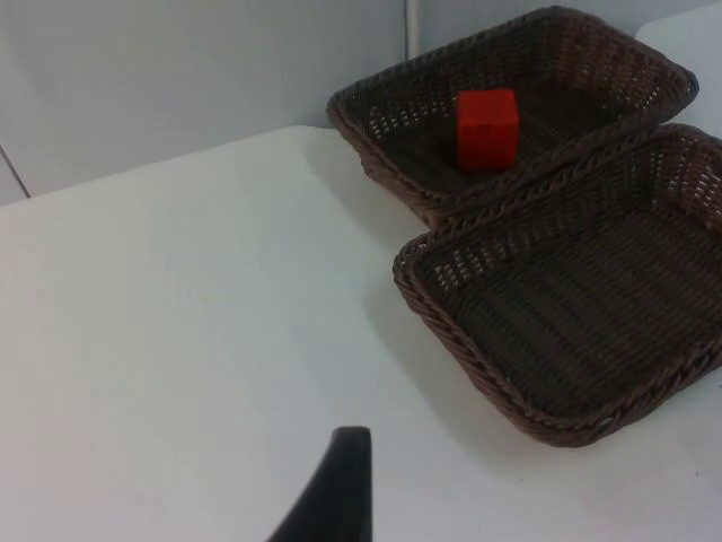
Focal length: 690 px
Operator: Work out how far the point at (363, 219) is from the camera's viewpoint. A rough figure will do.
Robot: Its depth is about 0.62 m.
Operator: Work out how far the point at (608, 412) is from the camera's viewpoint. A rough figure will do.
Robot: Its depth is about 0.41 m.
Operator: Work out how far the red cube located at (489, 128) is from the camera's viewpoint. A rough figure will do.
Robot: Its depth is about 0.59 m.
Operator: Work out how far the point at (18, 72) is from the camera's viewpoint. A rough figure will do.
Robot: Its depth is about 0.59 m.
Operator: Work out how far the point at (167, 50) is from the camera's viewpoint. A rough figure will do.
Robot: Its depth is about 0.62 m.
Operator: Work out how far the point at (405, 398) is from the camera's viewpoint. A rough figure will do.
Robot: Its depth is about 0.50 m.
